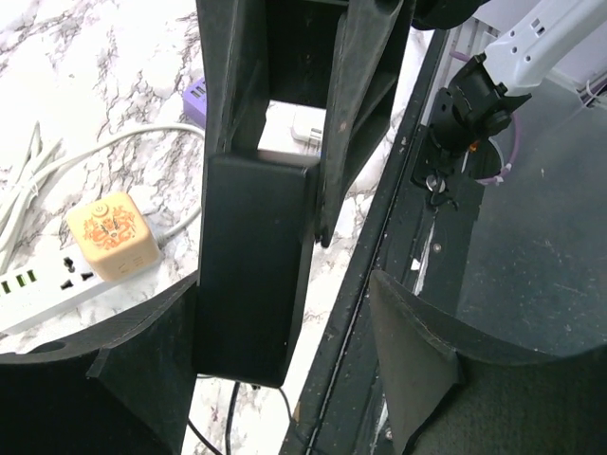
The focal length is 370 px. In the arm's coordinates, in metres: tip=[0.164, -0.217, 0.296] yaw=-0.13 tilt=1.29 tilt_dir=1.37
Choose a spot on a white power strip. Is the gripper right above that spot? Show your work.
White power strip: at (58, 282)
Spot straight below the gripper: (289, 279)
Offset right in the image ≈ -0.179 m
Offset up in the image ≈ 0.054 m
Image right, in the arm's axes = (cos(yaw), sin(yaw)) = (cos(-0.13), sin(-0.13)) = (0.992, -0.130)
Image up, in the arm's axes = (-sin(yaw), cos(yaw)) = (0.130, 0.992)
Move = offset right * image right + offset up * image up = -0.179 * (0.992, -0.130) + 0.054 * (0.130, 0.992) = (-0.171, 0.077) m
Target = tip + move = (0.164, -0.217) + (-0.171, 0.077) = (-0.007, -0.140) m
Length of the move = sqrt((-0.171)^2 + 0.077^2) = 0.188 m
Lined up (within 0.02 m)? 0.188 >= 0.02, so no
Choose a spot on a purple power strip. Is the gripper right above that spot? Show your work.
Purple power strip: at (194, 95)
Spot straight below the gripper: (289, 279)
Offset right in the image ≈ -0.080 m
Offset up in the image ≈ 0.302 m
Image right, in the arm's axes = (cos(yaw), sin(yaw)) = (cos(-0.13), sin(-0.13)) = (0.992, -0.130)
Image up, in the arm's axes = (-sin(yaw), cos(yaw)) = (0.130, 0.992)
Move = offset right * image right + offset up * image up = -0.080 * (0.992, -0.130) + 0.302 * (0.130, 0.992) = (-0.040, 0.310) m
Target = tip + move = (0.164, -0.217) + (-0.040, 0.310) = (0.124, 0.093) m
Length of the move = sqrt((-0.040)^2 + 0.310^2) = 0.313 m
Lined up (within 0.02 m)? 0.313 >= 0.02, so no
